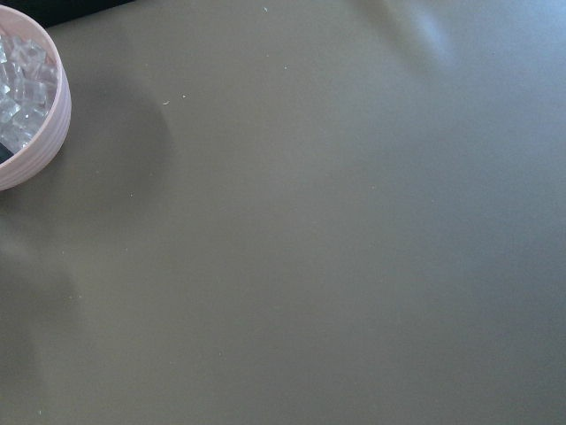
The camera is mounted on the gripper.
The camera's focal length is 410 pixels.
Input: At what distance from the camera does the spot at pixel (546, 120) appear?
Output: 52.3 cm
Input: At what distance from the camera does the spot at pixel (450, 212) appear?
Output: 48.0 cm
Input: At what distance from the camera does the spot at pixel (158, 323) appear?
Output: 42.8 cm
Input: At what distance from the camera does the spot at pixel (218, 37) appear?
Output: 53.1 cm
Input: At what distance from the camera does the spot at pixel (149, 150) appear?
Output: 48.2 cm
Input: At what distance from the camera does the spot at pixel (186, 190) appear?
Output: 47.1 cm
Input: How far is the spot at pixel (248, 382) from where the picture was taken?
Output: 41.6 cm
